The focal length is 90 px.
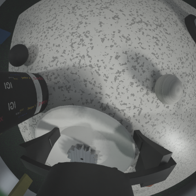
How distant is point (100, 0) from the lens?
0.299ft

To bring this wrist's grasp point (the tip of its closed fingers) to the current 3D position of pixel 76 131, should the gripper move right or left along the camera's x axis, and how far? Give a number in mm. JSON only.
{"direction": "left", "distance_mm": 30}

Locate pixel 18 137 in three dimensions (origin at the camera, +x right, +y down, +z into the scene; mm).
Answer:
(-1363, 654, 997)

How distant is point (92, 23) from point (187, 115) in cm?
23.3

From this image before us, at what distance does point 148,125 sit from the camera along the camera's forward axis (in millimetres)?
120

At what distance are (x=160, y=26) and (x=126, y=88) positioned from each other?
0.426 feet

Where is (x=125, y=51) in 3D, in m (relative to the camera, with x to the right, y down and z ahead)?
(0.036, -0.063, 0.106)

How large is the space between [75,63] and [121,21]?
9.6 cm

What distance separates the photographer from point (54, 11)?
0.100 m

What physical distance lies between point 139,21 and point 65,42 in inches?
4.72

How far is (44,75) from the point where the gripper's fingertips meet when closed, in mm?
119

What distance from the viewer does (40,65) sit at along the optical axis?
119mm

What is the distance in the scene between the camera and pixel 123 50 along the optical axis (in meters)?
0.106

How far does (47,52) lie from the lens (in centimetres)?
11.5

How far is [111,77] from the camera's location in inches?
4.48

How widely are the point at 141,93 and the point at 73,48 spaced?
114 mm

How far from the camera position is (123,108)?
119 millimetres

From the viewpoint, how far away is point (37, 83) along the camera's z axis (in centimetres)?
9.8

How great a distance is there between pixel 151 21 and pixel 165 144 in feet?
0.745

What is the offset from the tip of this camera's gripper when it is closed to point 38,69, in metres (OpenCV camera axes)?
(-0.095, -0.099, 0.000)

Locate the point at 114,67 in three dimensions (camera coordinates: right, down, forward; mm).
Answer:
(21, -40, 111)

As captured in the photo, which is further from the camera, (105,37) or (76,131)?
(76,131)
